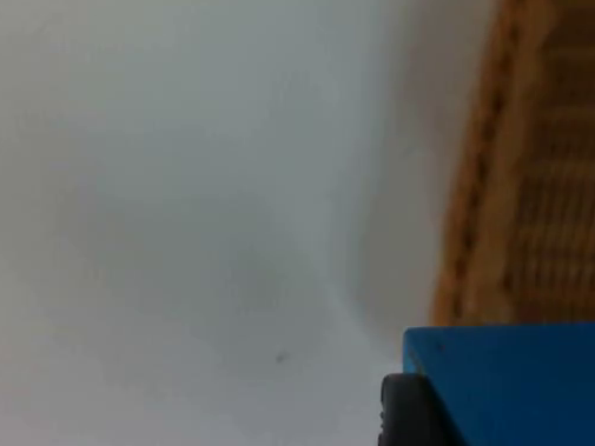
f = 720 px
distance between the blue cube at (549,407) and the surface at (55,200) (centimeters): 24.6
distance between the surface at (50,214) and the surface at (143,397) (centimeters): 8.6
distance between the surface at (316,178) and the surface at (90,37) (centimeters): 11.7
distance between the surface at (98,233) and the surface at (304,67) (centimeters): 11.3
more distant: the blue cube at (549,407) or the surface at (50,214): surface at (50,214)
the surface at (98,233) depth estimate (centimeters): 30.5
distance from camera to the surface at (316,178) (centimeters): 30.8
